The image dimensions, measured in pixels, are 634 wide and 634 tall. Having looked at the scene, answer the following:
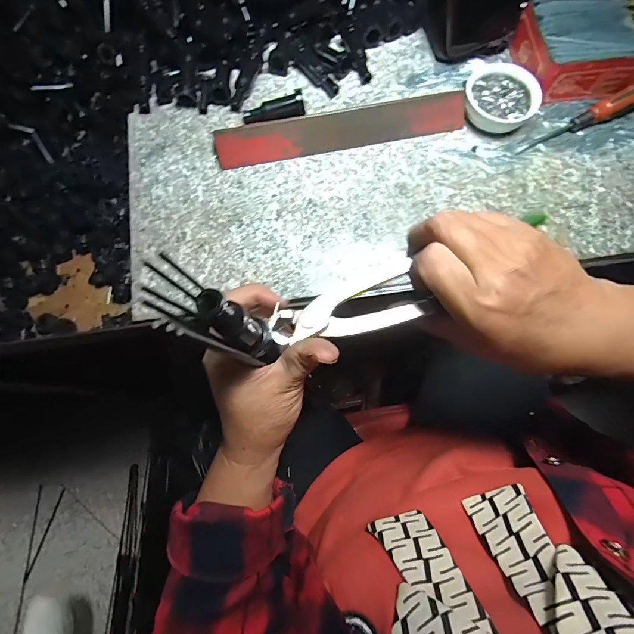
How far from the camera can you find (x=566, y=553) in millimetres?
196

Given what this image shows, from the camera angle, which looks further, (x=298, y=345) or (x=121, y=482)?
(x=121, y=482)

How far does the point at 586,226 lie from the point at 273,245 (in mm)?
312

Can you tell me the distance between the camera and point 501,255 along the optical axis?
0.641ft

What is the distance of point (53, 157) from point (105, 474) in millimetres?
937

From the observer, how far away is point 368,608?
0.670ft

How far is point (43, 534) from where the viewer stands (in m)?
1.029

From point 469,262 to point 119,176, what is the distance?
38.1 centimetres

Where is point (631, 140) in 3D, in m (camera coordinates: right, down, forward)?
(0.336, -0.189, 0.390)

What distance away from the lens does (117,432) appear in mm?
1035

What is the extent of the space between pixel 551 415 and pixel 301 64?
48.9cm

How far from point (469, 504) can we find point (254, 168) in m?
0.358

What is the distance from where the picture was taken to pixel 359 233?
0.362 meters

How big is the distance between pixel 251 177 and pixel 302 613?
0.365m

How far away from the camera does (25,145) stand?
1.272ft

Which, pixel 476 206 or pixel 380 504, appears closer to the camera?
pixel 380 504

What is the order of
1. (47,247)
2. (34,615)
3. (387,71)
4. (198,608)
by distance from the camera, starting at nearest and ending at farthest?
(198,608)
(47,247)
(387,71)
(34,615)

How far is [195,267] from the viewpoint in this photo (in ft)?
1.159

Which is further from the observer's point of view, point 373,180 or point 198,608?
point 373,180

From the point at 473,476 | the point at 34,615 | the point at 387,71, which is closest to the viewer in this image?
the point at 473,476

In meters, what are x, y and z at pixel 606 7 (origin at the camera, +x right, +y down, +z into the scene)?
(0.314, -0.336, 0.396)

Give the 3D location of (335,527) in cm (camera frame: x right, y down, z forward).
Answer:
(1.5, 17.4, 30.2)

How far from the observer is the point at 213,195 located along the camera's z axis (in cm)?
37.4
